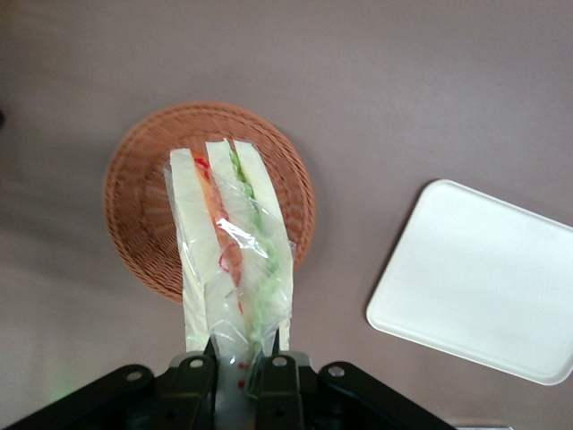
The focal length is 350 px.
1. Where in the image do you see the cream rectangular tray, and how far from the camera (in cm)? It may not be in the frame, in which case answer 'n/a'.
<483, 282>, 56 cm
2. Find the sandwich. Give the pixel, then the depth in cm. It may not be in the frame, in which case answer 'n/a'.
<231, 246>, 14 cm
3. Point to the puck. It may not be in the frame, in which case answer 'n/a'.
n/a
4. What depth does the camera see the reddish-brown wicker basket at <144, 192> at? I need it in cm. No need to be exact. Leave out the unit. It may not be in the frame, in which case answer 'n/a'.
51
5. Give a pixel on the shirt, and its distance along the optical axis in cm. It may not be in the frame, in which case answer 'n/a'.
n/a
